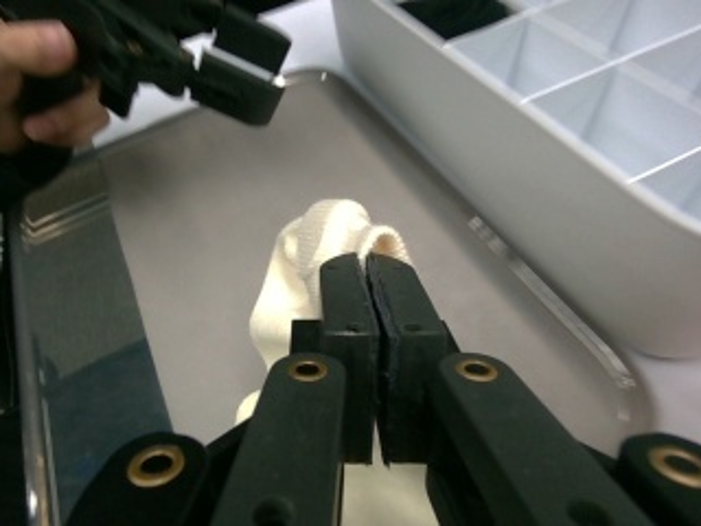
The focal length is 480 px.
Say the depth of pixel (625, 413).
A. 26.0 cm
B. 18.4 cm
B
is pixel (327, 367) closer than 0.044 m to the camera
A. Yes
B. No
B
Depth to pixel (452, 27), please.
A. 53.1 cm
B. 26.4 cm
B
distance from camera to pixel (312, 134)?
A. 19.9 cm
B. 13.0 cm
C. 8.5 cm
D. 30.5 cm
D
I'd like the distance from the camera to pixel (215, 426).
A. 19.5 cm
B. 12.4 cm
A
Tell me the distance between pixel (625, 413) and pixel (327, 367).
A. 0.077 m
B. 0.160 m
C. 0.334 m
B
